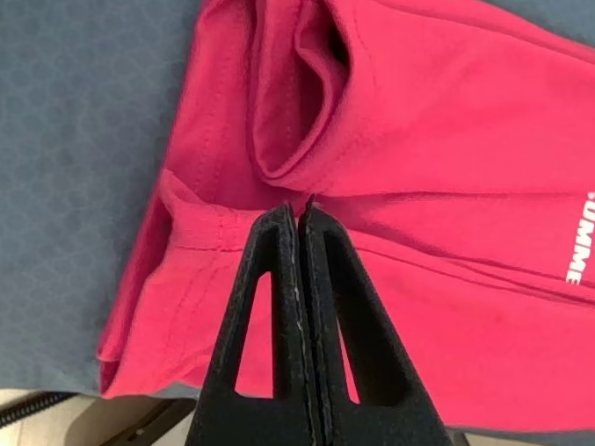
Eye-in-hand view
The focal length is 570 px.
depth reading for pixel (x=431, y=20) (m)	0.23
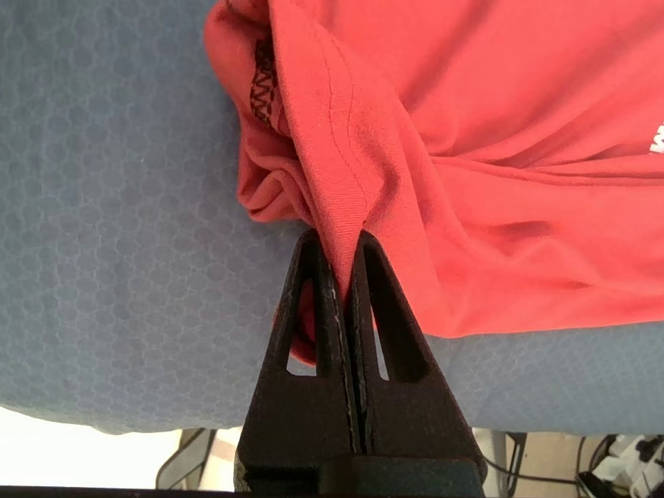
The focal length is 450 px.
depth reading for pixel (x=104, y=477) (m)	0.73
